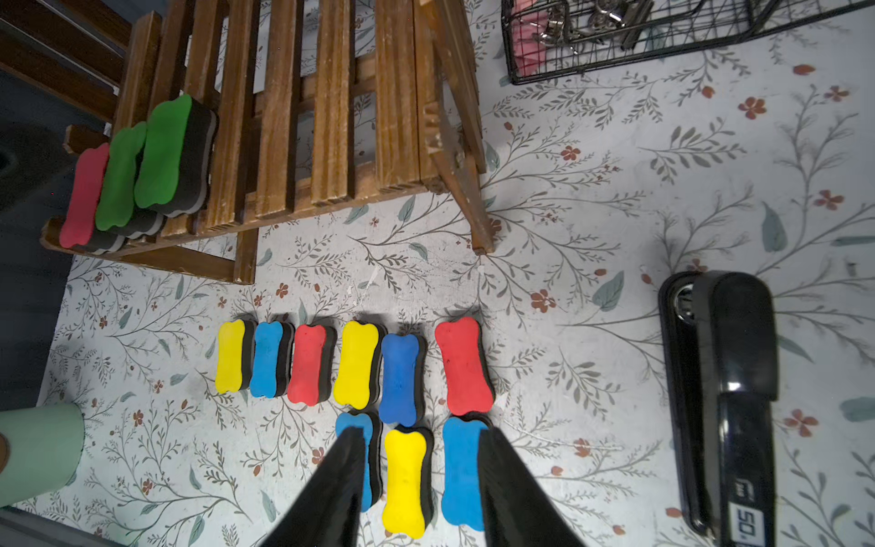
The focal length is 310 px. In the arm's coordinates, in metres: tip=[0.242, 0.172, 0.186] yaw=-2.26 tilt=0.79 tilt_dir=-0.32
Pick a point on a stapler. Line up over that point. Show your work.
Stapler: pixel (725, 392)
Spot straight below the gripper: (499, 388)
Error right in the image ≈ 0.129 m
Error up in the image ≈ 0.007 m
Image right, in the arm's axes = (cos(yaw), sin(yaw)) = (cos(-2.26), sin(-2.26)) = (-0.636, -0.772)
Image up, in the arm's axes = (-sin(yaw), cos(yaw)) = (0.772, -0.636)
Move = error right · image right + error up · image up = 0.129 · (-0.636, -0.772) + 0.007 · (0.772, -0.636) = (-0.077, -0.104) m
New position = tip + move = (0.242, 0.172) + (-0.077, -0.104) = (0.165, 0.068) m
Distance to move = √((-0.077)² + (-0.104)²) = 0.129 m
Lined up to begin with (within 0.02 m)? 0.129 ≥ 0.02, so no
